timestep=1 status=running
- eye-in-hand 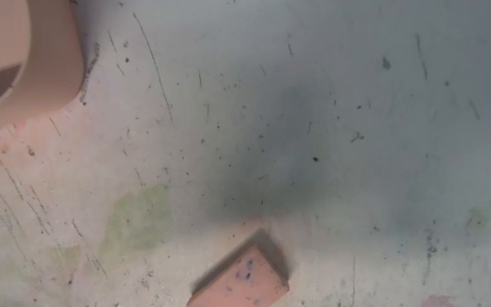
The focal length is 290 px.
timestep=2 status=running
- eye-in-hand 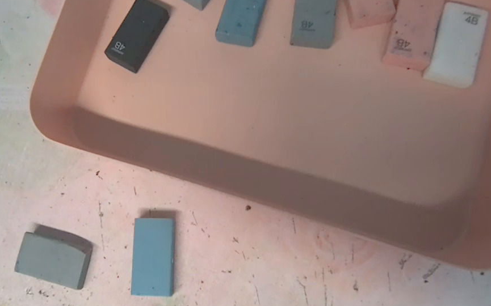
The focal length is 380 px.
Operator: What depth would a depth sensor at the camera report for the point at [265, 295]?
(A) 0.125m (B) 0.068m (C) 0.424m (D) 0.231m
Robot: D
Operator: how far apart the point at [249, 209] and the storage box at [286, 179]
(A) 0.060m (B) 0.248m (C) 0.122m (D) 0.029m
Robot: D
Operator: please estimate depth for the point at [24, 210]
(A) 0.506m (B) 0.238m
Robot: B
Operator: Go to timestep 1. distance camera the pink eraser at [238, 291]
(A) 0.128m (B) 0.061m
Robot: A
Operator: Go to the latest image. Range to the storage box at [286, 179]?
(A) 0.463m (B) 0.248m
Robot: B
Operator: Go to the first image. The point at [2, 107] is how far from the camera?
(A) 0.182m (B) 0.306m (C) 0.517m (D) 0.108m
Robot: D
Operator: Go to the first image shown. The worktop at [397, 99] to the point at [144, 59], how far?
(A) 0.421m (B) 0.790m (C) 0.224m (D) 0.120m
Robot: D
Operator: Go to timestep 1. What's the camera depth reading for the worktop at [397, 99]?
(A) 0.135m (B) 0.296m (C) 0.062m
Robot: A
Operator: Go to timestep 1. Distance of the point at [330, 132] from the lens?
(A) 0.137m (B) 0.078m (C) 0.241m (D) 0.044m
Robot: A
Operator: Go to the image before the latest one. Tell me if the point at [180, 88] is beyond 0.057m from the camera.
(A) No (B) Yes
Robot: B
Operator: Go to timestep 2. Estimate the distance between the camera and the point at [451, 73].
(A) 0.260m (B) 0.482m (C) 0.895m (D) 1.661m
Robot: A
